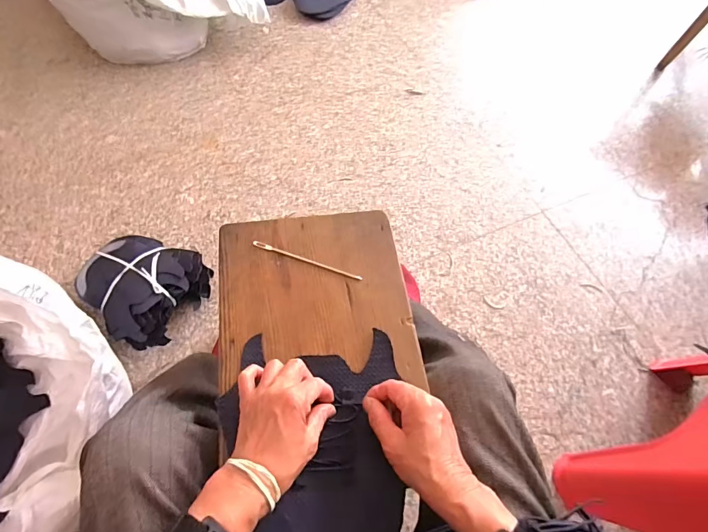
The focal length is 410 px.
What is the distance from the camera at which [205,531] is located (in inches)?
11.45

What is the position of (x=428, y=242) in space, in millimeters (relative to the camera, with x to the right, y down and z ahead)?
(183, -61, 1029)

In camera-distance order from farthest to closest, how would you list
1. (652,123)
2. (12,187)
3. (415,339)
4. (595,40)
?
(595,40), (652,123), (12,187), (415,339)

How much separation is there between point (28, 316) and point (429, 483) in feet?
1.937

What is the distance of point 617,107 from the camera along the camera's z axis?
136.9cm

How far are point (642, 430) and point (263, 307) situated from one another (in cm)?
83.6

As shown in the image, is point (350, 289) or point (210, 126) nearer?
point (350, 289)

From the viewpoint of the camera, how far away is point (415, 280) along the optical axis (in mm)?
978

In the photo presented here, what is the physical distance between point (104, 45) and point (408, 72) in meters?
0.930

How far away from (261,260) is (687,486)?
0.652 meters

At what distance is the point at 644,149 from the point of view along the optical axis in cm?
124.4

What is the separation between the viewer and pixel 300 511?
0.393 metres

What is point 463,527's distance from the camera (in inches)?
12.94

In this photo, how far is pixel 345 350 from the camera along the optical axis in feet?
1.551

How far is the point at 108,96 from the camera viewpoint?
115.8cm

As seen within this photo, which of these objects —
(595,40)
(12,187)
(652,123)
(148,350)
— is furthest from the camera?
(595,40)

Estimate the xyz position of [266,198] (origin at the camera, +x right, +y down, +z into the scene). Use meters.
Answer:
(-0.232, -0.177, 1.046)

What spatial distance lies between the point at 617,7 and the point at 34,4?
6.977ft

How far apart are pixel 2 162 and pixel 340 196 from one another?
0.894 metres

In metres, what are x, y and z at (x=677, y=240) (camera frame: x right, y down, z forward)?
(0.825, -0.067, 1.094)

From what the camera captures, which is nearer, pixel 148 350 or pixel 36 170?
pixel 148 350

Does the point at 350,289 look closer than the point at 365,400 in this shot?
No

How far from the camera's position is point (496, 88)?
4.326ft
